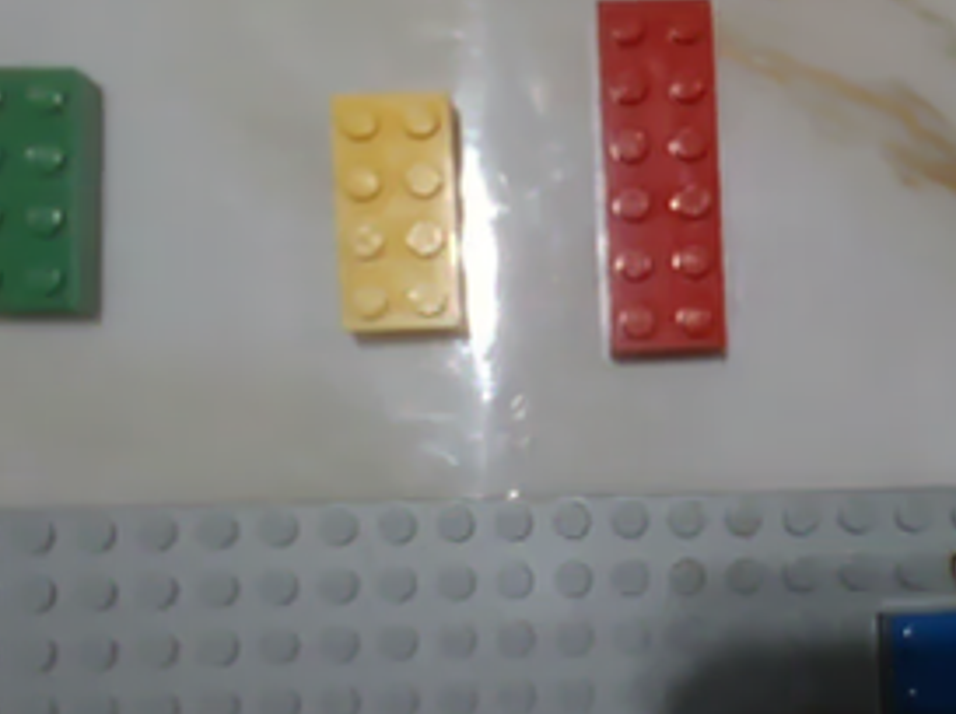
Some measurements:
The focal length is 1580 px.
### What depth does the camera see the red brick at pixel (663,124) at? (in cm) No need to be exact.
The red brick at pixel (663,124) sits about 22 centimeters away.

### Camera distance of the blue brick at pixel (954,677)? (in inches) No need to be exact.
8 inches from the camera.

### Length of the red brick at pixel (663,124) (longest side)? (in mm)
Roughly 48 millimeters.

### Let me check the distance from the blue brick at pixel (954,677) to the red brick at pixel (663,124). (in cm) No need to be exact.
Estimated: 8 centimeters.

